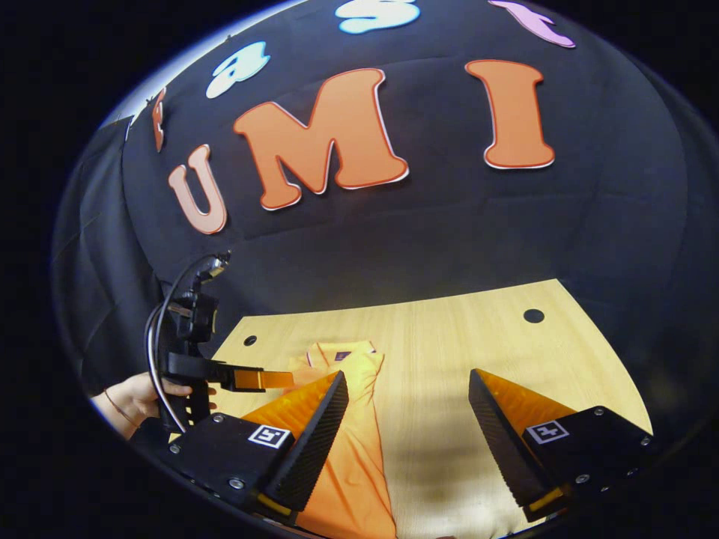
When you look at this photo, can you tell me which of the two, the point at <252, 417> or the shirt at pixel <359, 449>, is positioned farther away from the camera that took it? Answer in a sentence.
Between the shirt at pixel <359, 449> and the point at <252, 417>, the one that lies farther from the camera is the shirt at pixel <359, 449>.
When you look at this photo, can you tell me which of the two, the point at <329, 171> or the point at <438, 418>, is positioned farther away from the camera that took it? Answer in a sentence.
Between the point at <438, 418> and the point at <329, 171>, the one that lies farther from the camera is the point at <329, 171>.
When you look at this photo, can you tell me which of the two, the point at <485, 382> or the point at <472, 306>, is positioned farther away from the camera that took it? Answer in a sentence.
Between the point at <472, 306> and the point at <485, 382>, the one that lies farther from the camera is the point at <472, 306>.
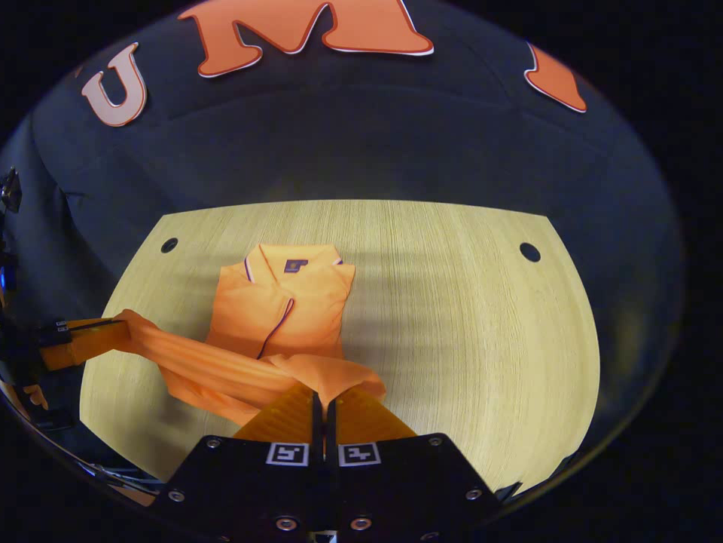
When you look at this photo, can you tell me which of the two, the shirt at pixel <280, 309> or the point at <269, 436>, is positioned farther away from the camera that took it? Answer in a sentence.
Between the point at <269, 436> and the shirt at pixel <280, 309>, the one that lies farther from the camera is the shirt at pixel <280, 309>.
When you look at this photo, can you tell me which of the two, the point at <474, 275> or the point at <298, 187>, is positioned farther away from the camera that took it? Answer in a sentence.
Between the point at <298, 187> and the point at <474, 275>, the one that lies farther from the camera is the point at <298, 187>.
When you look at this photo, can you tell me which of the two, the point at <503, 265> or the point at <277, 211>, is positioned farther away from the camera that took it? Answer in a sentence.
Between the point at <277, 211> and the point at <503, 265>, the one that lies farther from the camera is the point at <277, 211>.
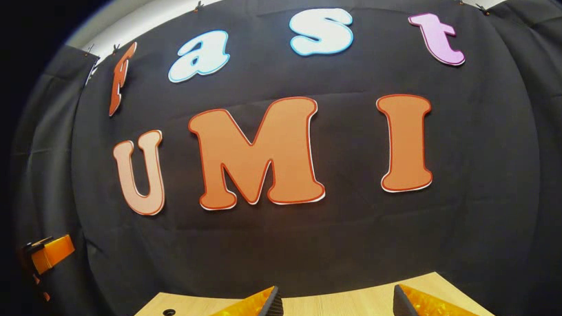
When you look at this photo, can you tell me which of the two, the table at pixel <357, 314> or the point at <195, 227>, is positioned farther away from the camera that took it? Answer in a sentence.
Between the point at <195, 227> and the table at pixel <357, 314>, the one that lies farther from the camera is the point at <195, 227>.
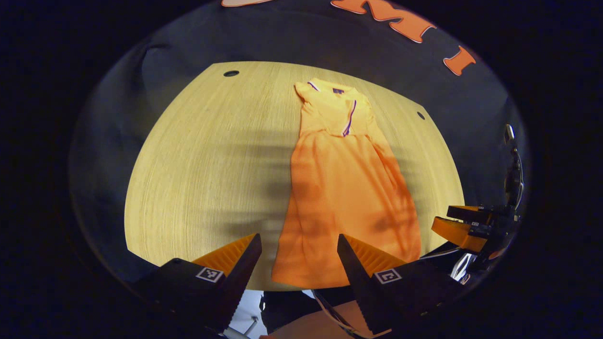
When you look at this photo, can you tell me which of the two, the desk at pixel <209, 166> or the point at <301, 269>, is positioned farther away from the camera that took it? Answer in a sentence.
Between the point at <301, 269> and the desk at pixel <209, 166>, the one that lies farther from the camera is the desk at pixel <209, 166>.
